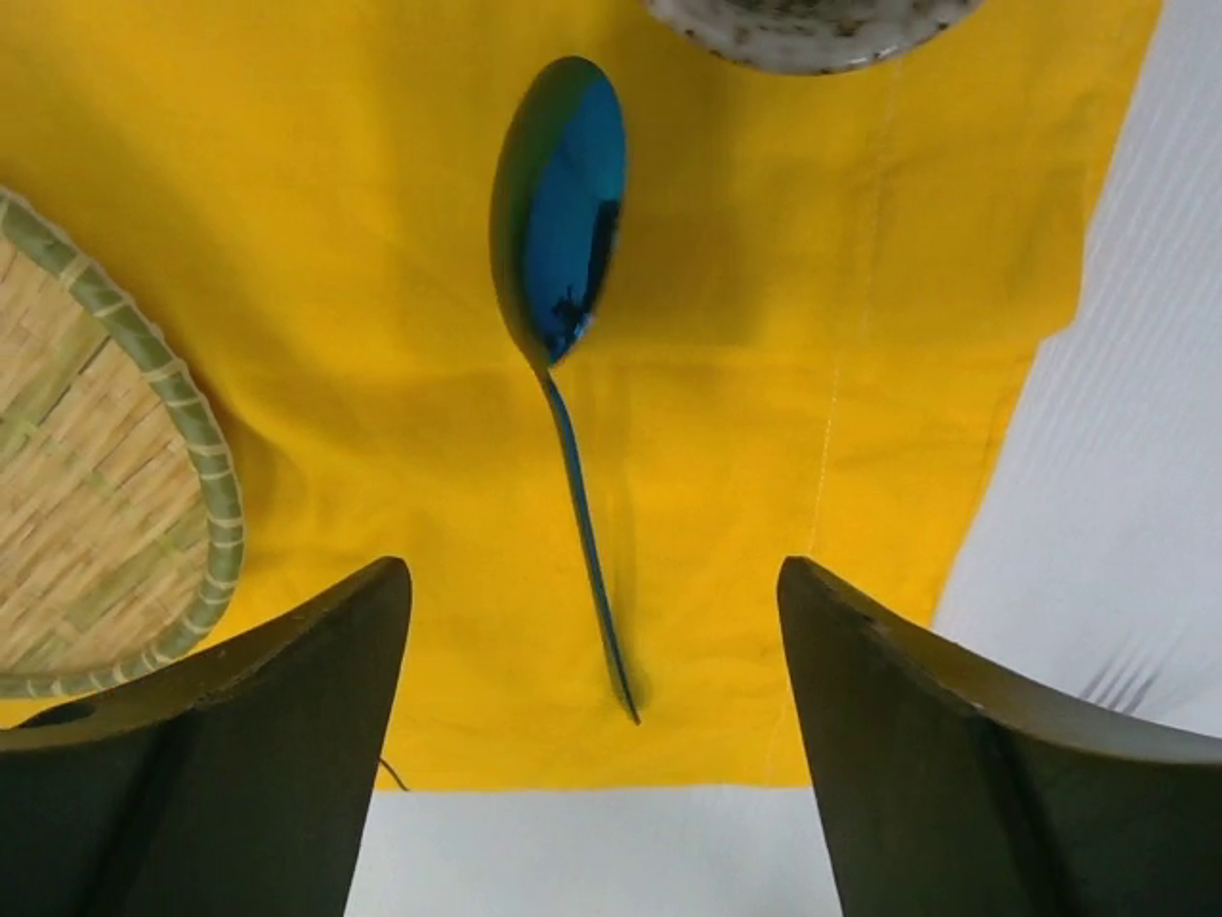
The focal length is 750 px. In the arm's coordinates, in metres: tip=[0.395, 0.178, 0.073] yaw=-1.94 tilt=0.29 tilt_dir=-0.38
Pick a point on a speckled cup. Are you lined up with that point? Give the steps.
Speckled cup: at (783, 37)
Spot straight below the gripper: (594, 436)
Error right in the image ≈ 0.028 m
Error up in the image ≈ 0.091 m
Image right, in the arm's axes = (cos(yaw), sin(yaw)) = (cos(-1.94), sin(-1.94)) = (-0.361, -0.933)
Image up, in the arm's axes = (-sin(yaw), cos(yaw)) = (0.933, -0.361)
Move = error right × image right + error up × image up = 0.028 × (-0.361, -0.933) + 0.091 × (0.933, -0.361) = (0.075, -0.059) m
New position = tip + move = (0.395, 0.178) + (0.075, -0.059) = (0.470, 0.119) m
Distance to move = √(0.075² + (-0.059)²) = 0.095 m
Lined up (within 0.02 m)? 0.095 ≥ 0.02, so no
